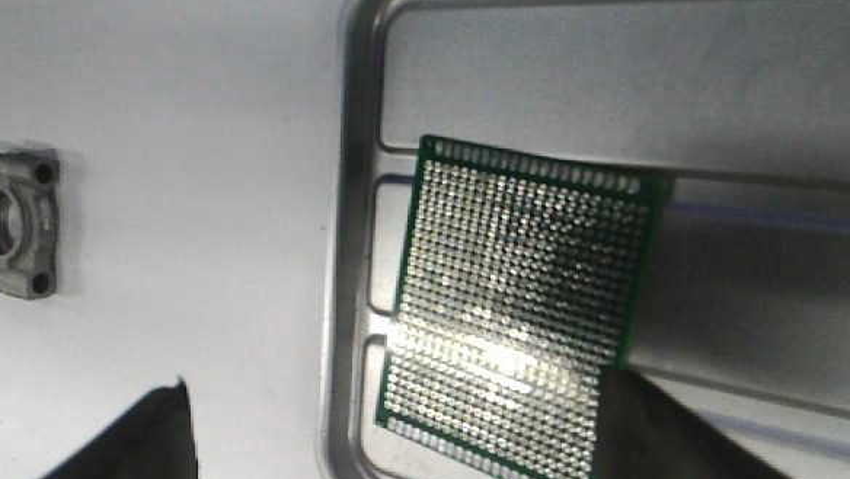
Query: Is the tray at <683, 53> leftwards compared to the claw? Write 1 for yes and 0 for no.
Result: 0
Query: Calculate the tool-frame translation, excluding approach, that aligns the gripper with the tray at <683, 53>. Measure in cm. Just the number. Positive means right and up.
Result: [6.0, 5.4]
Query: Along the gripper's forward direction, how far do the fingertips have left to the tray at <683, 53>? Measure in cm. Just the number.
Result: 5.7
